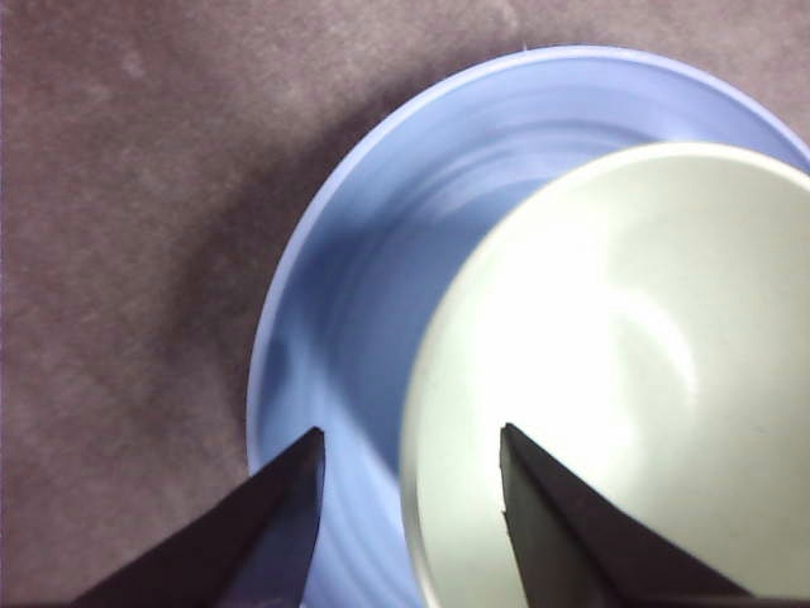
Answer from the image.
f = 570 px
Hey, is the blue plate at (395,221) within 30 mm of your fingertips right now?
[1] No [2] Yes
[1]
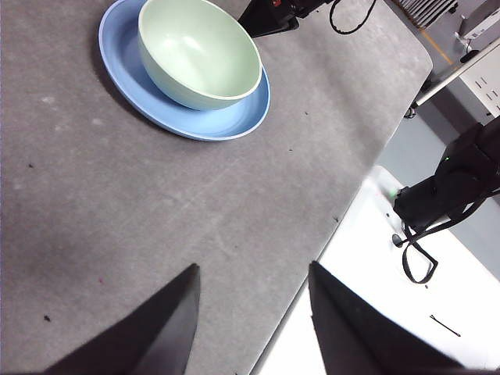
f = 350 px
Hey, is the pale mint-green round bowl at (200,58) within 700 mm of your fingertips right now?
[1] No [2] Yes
[2]
